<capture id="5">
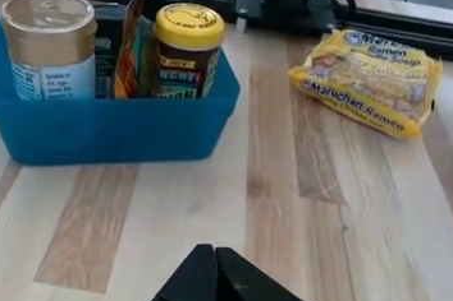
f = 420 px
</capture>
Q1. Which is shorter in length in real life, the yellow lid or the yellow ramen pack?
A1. yellow lid

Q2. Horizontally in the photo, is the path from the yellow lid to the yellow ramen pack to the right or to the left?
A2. right

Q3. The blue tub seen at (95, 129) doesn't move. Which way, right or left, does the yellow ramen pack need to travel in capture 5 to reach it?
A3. left

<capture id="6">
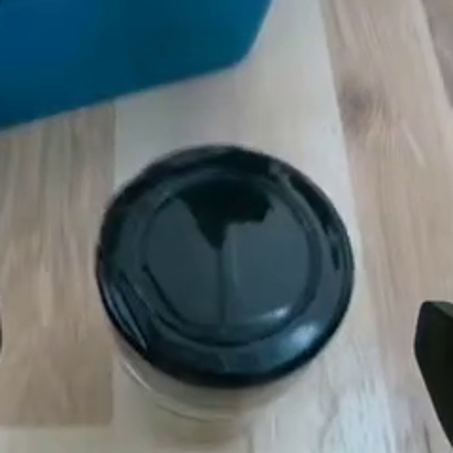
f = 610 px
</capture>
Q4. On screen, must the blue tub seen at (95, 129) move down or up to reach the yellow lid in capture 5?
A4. up

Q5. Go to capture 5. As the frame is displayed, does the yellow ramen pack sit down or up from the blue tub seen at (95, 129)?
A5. up

